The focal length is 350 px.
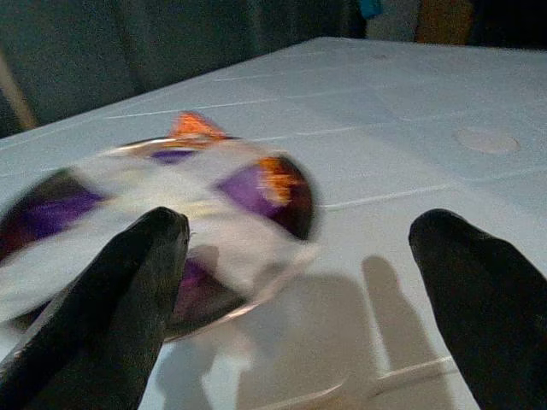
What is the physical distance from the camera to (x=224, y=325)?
153 mm

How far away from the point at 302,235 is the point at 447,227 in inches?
4.15

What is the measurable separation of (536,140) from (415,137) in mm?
106

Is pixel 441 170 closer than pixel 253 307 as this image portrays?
No

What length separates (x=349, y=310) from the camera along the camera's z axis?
0.162 m

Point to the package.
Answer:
(248, 190)

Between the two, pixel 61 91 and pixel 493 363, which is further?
pixel 61 91

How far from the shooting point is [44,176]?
27.6 centimetres

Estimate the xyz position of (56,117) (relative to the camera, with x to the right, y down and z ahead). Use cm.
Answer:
(-25.8, -10.1, 40.6)

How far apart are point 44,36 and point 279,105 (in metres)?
0.264

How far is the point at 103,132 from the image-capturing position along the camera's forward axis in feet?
1.163

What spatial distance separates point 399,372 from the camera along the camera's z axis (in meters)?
0.140

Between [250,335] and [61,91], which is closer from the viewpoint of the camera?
[250,335]

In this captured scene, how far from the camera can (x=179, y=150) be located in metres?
0.258

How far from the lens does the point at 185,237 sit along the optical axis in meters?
0.106

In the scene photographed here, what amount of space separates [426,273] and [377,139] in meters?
0.237

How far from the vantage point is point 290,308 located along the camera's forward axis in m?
0.160

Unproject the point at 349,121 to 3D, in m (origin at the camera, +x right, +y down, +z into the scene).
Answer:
(0.076, -0.081, 0.347)
